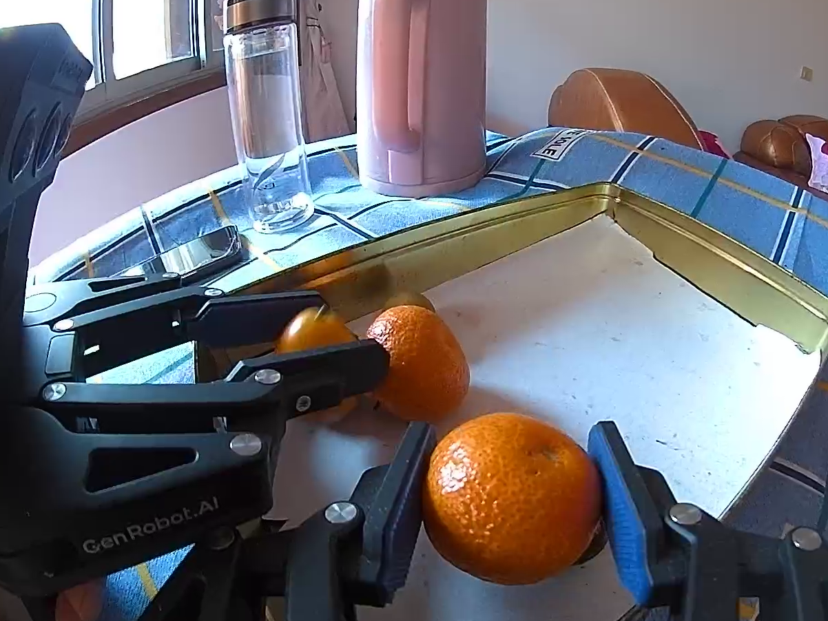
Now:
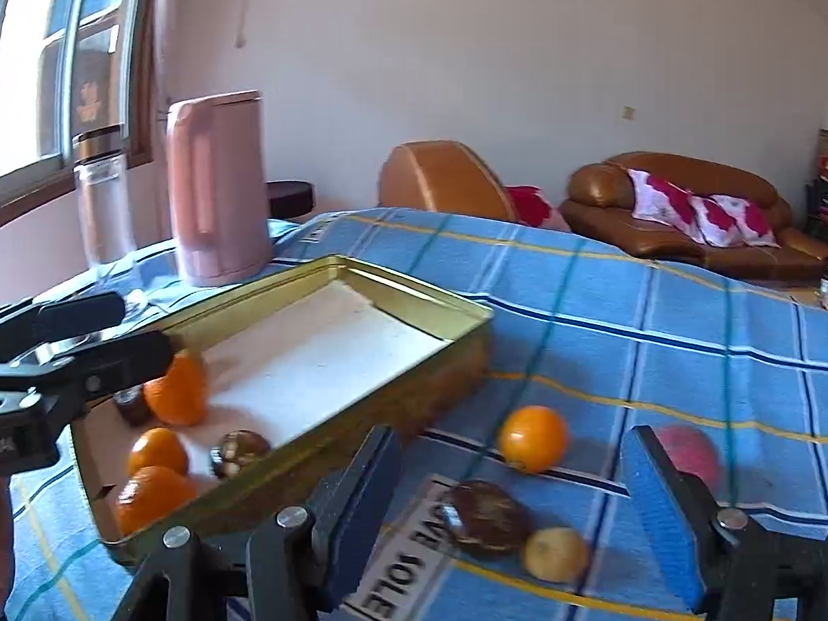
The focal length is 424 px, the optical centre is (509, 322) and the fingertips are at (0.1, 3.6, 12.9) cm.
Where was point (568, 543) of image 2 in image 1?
out of view
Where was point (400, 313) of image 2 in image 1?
[696, 277]
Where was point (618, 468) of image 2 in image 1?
out of view
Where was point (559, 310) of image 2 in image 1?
out of view
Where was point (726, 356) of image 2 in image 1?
out of view
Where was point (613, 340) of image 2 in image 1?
out of view
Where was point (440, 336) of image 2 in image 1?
[756, 322]
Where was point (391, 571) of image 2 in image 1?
out of view
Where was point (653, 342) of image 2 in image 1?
out of view
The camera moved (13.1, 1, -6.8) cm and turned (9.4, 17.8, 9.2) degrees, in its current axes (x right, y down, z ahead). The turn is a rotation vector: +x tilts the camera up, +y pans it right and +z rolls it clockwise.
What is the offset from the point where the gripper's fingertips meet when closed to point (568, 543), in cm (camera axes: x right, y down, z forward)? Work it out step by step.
In image 1: out of view, so can't triangulate
Depth by eye ≈ 16.4 cm
Right of the camera ≈ 2.6 cm
Down from the camera ≈ 9.5 cm
From the fingertips = (right, down, depth) − fingertips = (2.6, 9.5, 16.4) − (0.1, 3.6, 12.9) = (2.5, 5.9, 3.5) cm
If I closed now, would that point be between the fingertips? no
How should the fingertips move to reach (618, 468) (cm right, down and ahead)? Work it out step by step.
In image 1: out of view, so can't triangulate
Depth by eye ≈ 23.7 cm
Right of the camera ≈ 6.5 cm
Down from the camera ≈ 8.7 cm
From the fingertips = (right, down, depth) − fingertips = (6.5, 8.7, 23.7) − (0.1, 3.6, 12.9) = (6.4, 5.1, 10.8) cm
If I closed now, would that point be between the fingertips? no
